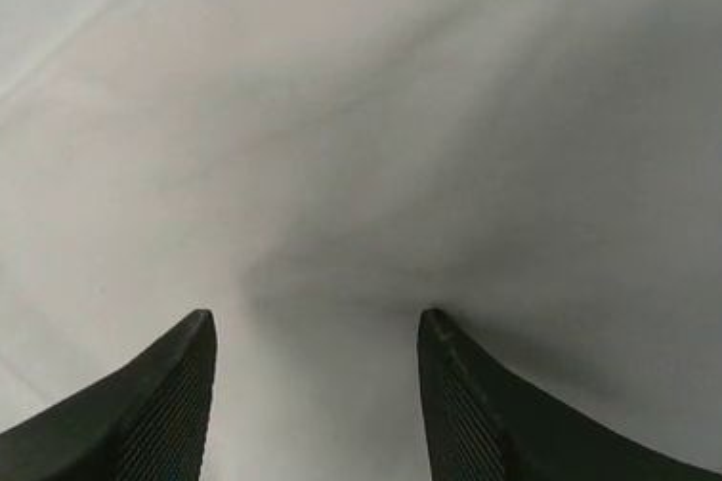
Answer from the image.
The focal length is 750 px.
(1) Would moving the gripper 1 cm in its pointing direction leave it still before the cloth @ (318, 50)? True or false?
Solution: True.
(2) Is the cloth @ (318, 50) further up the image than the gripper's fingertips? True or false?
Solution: True.
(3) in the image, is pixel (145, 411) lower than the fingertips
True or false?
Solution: True.
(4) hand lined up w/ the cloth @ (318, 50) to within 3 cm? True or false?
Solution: False.
